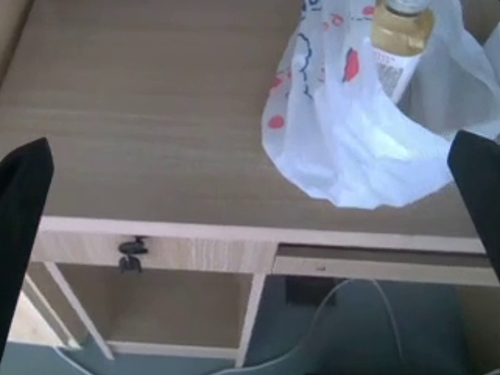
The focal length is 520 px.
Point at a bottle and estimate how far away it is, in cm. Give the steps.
Location: (404, 24)
Edges: (373, 20), (426, 41)
Span in pixels = √((426 − 373)² + (41 − 20)²) = 57 px
Physical span ≈ 4.7 cm
Depth = focal length × physical span / span in pixels = 520 × 4.7 / 57 = 42.9 cm
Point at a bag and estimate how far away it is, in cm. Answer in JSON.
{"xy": [359, 151], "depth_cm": 42.1}
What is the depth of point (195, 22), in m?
0.62
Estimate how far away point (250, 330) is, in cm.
83.9
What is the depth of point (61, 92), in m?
0.56
